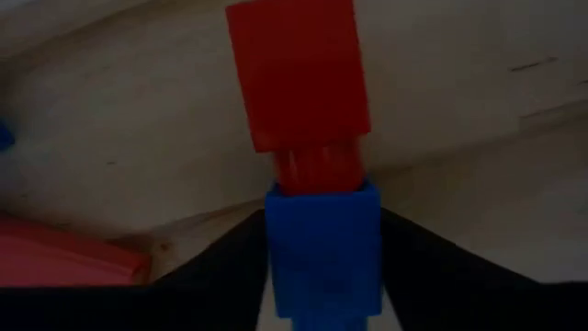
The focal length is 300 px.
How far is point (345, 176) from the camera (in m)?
0.085
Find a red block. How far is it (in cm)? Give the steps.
Location: (292, 35)
Edge pixels: (240, 80), (360, 62)
Size in pixels = √((360 − 240)² + (80 − 62)²) = 121 px
Real size ≈ 3.1 cm
Depth = focal length × real size / size in pixels = 300 × 3.1 / 121 = 7.7 cm
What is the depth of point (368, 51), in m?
0.103
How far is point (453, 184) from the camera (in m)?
0.110
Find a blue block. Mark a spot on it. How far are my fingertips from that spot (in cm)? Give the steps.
Where the fingertips would meet: at (323, 220), depth ≈ 11.0 cm
Blue block: at (323, 225), depth ≈ 8.6 cm
Forward = object depth − fingertip depth = 8.6 − 11.0 = -2.4 cm
Right of the fingertips ≈ -0.2 cm
Down from the fingertips ≈ -0.2 cm
Total distance = √(forward² + right² + down²) = √((-2.4)² + (-0.2)² + (-0.2)²) = 2.4 cm
